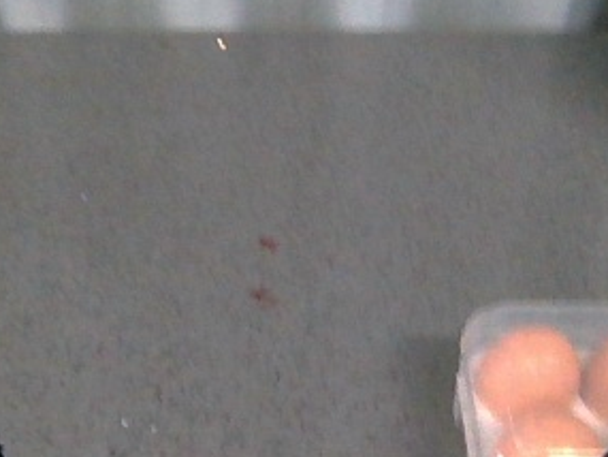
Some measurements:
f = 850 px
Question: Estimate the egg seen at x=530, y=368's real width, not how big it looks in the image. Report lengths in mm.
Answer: That'd be about 44 millimeters.

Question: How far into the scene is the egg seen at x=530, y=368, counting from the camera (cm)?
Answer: 35.0 centimeters, roughly.

